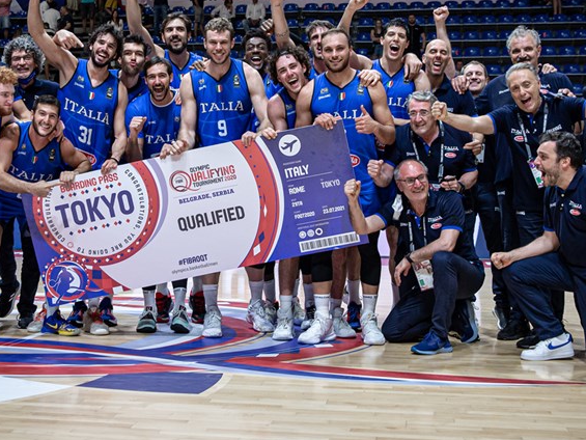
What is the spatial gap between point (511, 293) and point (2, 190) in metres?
3.85

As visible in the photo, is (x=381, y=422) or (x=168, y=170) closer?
(x=381, y=422)

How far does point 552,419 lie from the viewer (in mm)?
4400

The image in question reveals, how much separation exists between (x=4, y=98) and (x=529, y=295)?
3978 millimetres

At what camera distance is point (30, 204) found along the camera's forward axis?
21.2 feet

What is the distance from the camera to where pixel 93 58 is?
658cm

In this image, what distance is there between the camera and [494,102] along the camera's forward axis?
23.9 feet

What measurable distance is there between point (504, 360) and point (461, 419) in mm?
1578

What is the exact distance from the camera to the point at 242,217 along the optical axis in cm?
641

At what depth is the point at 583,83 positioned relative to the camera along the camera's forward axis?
16.5 meters

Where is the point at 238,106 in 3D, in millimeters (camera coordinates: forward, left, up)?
(6536, 418, 865)

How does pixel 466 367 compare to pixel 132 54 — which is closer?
pixel 466 367

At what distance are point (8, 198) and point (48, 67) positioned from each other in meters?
12.0

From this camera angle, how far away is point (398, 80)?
694 cm

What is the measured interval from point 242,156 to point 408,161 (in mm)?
1212

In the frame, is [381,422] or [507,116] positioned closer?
[381,422]

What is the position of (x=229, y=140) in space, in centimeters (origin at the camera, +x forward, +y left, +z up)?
(658, 48, 61)

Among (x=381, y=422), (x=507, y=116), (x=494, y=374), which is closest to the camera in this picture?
(x=381, y=422)

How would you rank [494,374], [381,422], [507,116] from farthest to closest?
[507,116], [494,374], [381,422]

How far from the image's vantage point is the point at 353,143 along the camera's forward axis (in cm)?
641

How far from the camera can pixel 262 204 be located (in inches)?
251

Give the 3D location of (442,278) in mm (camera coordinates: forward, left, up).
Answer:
(6086, -1042, -407)

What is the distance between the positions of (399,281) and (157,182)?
6.35ft
